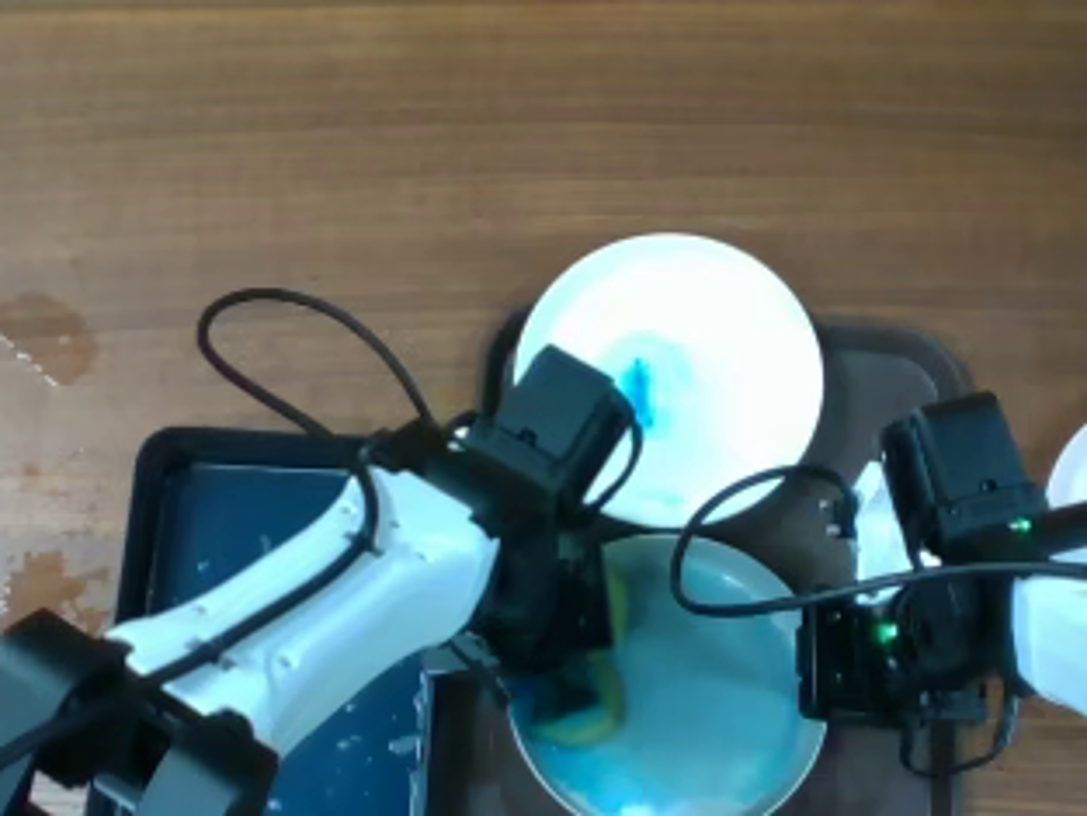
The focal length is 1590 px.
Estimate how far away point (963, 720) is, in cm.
82.8
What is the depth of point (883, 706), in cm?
81.6
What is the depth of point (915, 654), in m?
0.78
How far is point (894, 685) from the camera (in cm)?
80.1
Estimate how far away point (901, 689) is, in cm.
79.9
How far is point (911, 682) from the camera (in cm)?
78.8
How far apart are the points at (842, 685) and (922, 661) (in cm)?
5.4
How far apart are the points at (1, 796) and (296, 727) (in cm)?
10.2
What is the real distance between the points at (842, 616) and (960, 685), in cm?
7.4
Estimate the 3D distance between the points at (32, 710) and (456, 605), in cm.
19.5
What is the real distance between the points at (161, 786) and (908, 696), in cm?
45.2
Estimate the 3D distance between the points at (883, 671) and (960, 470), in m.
0.12
